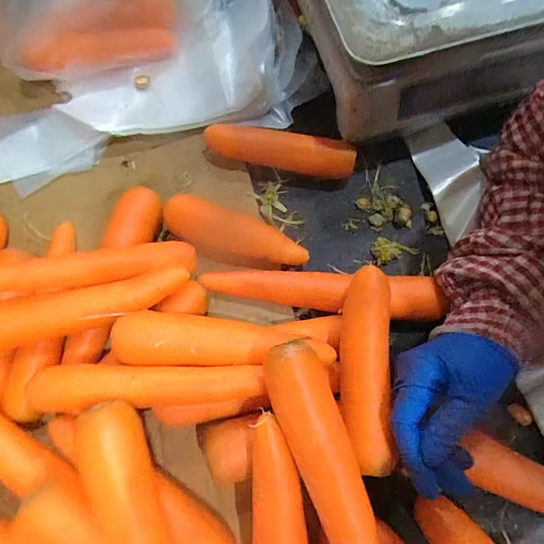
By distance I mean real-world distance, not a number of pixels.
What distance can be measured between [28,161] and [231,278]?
0.792 ft

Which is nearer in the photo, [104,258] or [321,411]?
[321,411]

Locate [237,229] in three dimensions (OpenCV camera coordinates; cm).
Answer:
(-3.0, -3.7, 34.2)

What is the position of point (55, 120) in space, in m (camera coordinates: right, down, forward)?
(-0.211, -0.147, 0.379)

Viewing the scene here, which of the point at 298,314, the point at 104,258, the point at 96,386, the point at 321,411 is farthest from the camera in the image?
the point at 298,314

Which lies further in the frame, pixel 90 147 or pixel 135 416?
pixel 90 147

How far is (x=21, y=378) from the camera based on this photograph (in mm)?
312

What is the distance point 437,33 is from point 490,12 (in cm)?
4.3

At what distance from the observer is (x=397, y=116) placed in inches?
14.08

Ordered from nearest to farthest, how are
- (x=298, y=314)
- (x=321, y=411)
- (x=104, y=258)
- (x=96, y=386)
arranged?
(x=321, y=411), (x=96, y=386), (x=104, y=258), (x=298, y=314)

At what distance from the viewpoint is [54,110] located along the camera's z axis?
0.382 metres

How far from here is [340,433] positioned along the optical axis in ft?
0.797

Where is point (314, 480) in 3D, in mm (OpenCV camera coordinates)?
(26, 126, 236)

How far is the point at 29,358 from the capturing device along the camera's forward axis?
31.6 cm

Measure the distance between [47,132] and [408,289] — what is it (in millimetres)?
370

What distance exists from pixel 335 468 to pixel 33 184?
0.376 metres

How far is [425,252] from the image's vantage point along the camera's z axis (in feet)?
1.170

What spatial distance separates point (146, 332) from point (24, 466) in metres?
0.127

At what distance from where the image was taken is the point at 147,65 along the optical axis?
0.397m

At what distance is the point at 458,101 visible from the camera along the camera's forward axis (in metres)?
0.357

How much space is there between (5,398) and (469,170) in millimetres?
440

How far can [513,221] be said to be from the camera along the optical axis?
11.85 inches

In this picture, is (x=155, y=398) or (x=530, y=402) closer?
(x=155, y=398)
